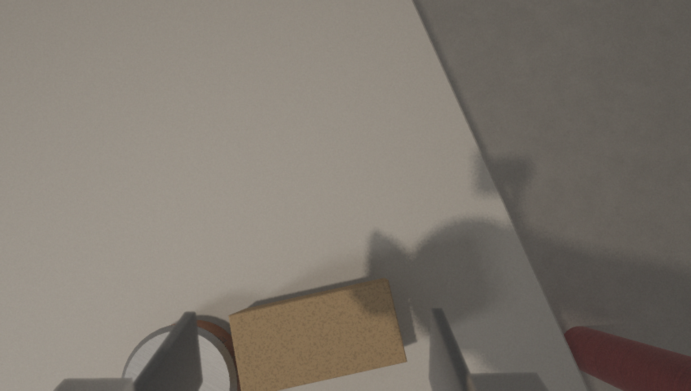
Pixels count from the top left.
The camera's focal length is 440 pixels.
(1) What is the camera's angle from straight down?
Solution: 9°
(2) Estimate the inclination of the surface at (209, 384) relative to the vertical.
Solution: 90°
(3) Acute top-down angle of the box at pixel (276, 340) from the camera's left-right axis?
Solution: 12°
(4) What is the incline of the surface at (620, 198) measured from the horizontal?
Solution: 0°
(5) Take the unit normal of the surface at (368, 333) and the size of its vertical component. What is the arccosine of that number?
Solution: 0°
